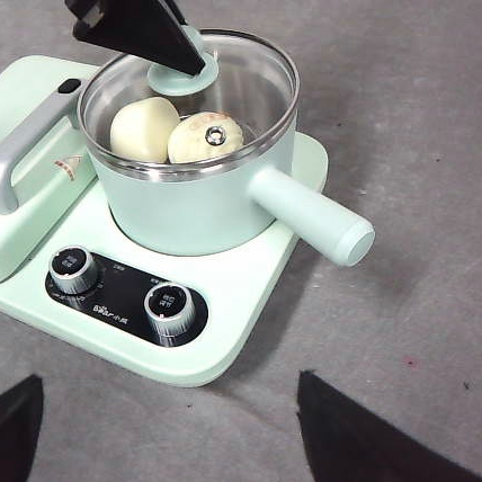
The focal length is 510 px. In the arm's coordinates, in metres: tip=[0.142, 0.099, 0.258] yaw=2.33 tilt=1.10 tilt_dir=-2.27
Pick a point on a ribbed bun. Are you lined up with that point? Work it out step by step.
Ribbed bun: at (201, 140)
Going straight down, the gripper lands: below the picture
Gap right in the picture ≈ 0.001 m
Gap up in the picture ≈ 0.233 m
Picture right, in the arm's axes = (cos(yaw), sin(yaw)) = (cos(2.33), sin(2.33)) = (-0.688, 0.725)
Picture up, in the arm's axes = (-sin(yaw), cos(yaw)) = (-0.725, -0.688)
Move = gap right × picture right + gap up × picture up = 0.001 × (-0.688, 0.725) + 0.233 × (-0.725, -0.688) = (-0.170, -0.160) m
Goal = tip + move = (0.142, 0.099) + (-0.170, -0.160) = (-0.028, -0.061) m
Distance to move = √((-0.170)² + (-0.160)²) = 0.233 m
Lined up (within 0.02 m)? 0.233 ≥ 0.02, so no
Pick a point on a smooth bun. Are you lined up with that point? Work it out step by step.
Smooth bun: at (142, 127)
Going straight down, the gripper lands: below the picture
Gap right in the picture ≈ -0.042 m
Gap up in the picture ≈ 0.271 m
Picture right, in the arm's axes = (cos(yaw), sin(yaw)) = (cos(2.33), sin(2.33)) = (-0.688, 0.725)
Picture up, in the arm's axes = (-sin(yaw), cos(yaw)) = (-0.725, -0.688)
Move = gap right × picture right + gap up × picture up = -0.042 × (-0.688, 0.725) + 0.271 × (-0.725, -0.688) = (-0.168, -0.217) m
Goal = tip + move = (0.142, 0.099) + (-0.168, -0.217) = (-0.026, -0.118) m
Distance to move = √((-0.168)² + (-0.217)²) = 0.274 m
Lined up (within 0.02 m)? 0.274 ≥ 0.02, so no
